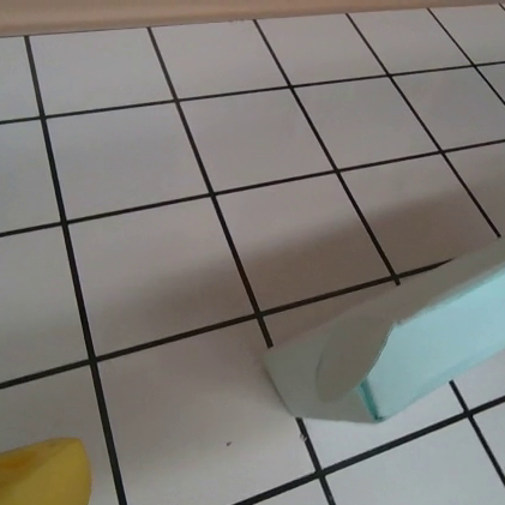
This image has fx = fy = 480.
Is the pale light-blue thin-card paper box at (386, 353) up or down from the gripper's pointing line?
down
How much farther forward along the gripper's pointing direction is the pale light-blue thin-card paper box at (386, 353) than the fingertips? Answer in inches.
around 2.8 inches
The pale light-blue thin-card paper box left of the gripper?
no
